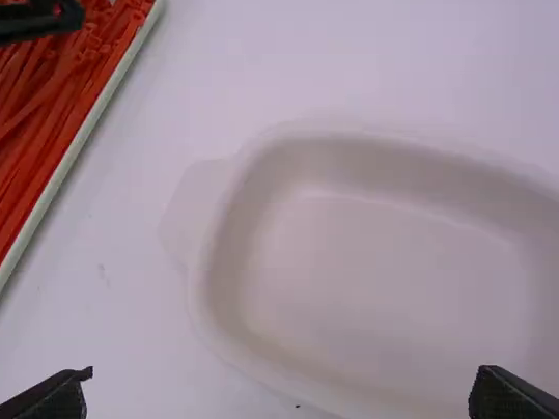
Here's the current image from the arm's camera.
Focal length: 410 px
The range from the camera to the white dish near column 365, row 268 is 23.4 cm.
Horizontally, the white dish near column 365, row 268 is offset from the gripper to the right.
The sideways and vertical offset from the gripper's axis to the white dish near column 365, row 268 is 4.9 cm to the right and 4.3 cm down.
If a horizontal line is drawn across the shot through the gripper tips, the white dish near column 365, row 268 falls above it.
